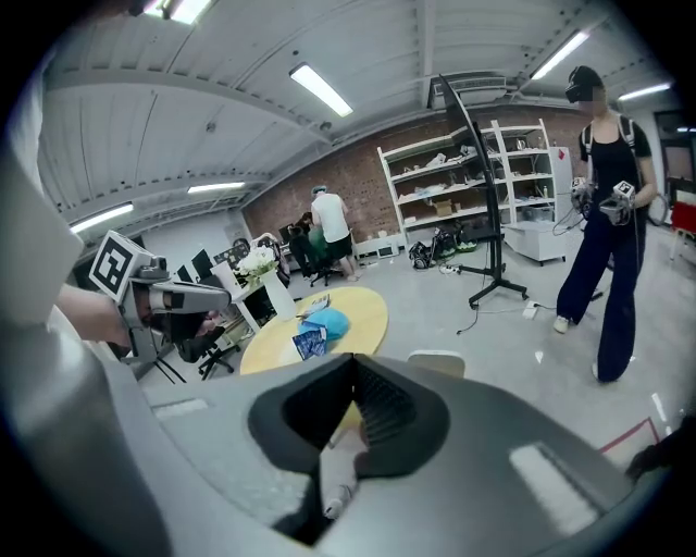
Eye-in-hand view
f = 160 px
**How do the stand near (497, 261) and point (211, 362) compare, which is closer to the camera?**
the stand near (497, 261)

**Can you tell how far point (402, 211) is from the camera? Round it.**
3.1 m

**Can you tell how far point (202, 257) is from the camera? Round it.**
1.4 m

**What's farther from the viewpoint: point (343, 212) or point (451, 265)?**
point (343, 212)

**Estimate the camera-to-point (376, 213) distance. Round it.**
3.4 m

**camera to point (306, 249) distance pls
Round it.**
2.8 m

